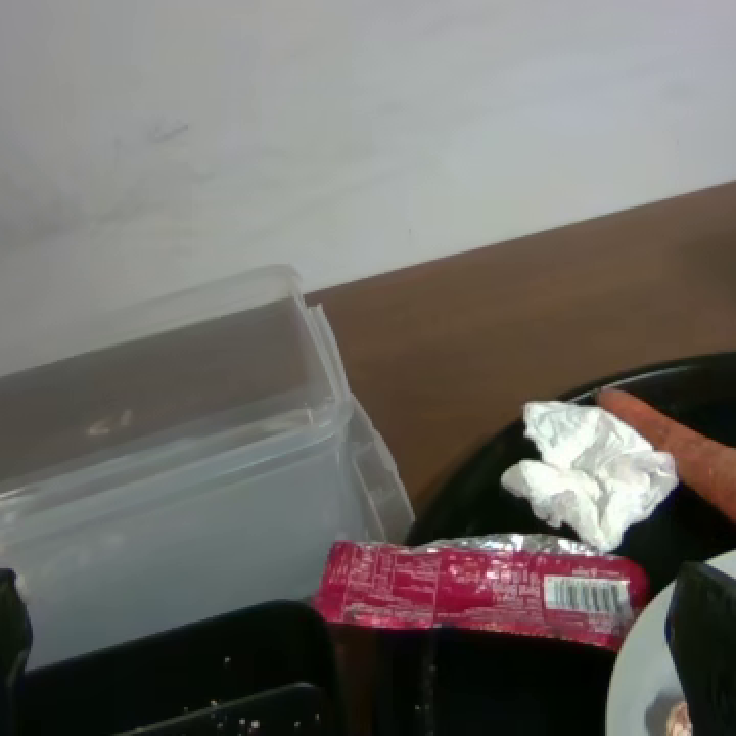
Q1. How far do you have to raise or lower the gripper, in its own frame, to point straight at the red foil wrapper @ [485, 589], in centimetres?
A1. 12.5 down

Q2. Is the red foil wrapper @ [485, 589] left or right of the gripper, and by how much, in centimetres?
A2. 5.4 right

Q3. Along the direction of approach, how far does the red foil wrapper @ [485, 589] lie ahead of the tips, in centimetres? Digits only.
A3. 13.0

